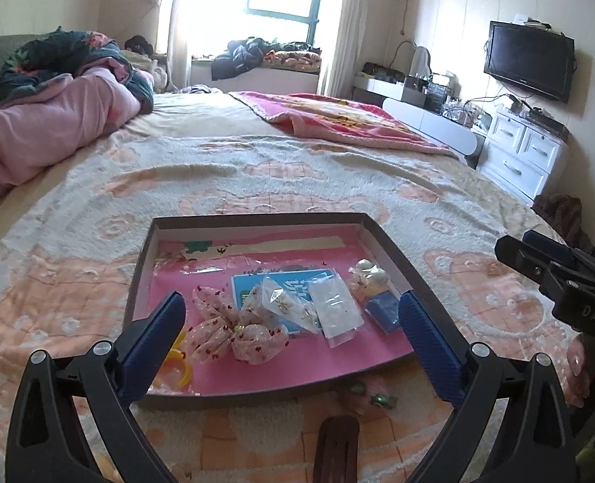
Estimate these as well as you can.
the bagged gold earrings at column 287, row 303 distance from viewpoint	0.233 meters
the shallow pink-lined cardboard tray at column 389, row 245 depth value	0.337 meters
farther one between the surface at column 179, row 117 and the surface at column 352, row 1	The surface at column 352, row 1
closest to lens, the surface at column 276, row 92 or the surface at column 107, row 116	The surface at column 107, row 116
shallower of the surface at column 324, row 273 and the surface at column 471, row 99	The surface at column 324, row 273
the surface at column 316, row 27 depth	2.550 meters
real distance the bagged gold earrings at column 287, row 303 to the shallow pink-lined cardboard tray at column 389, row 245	0.175 meters
